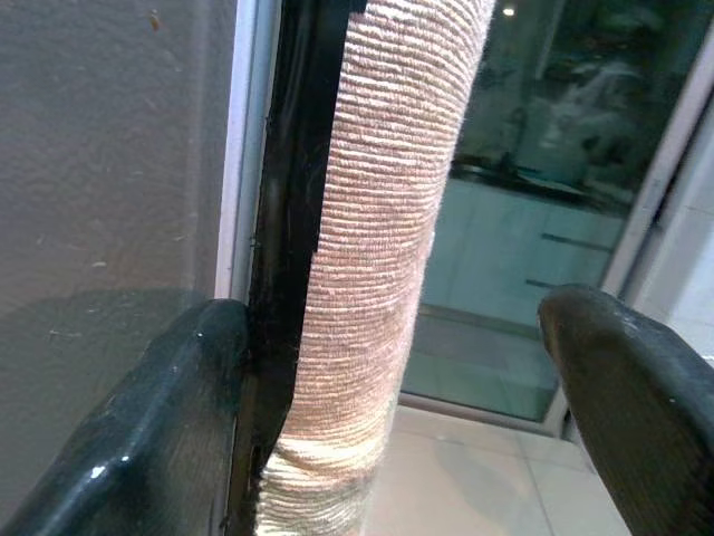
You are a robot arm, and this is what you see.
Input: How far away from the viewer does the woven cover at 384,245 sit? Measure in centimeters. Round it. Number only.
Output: 9
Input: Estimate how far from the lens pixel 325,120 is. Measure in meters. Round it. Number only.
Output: 0.07
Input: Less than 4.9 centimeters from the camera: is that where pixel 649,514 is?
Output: no
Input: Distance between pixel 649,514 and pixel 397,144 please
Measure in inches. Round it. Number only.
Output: 3
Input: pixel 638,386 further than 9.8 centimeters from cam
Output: no
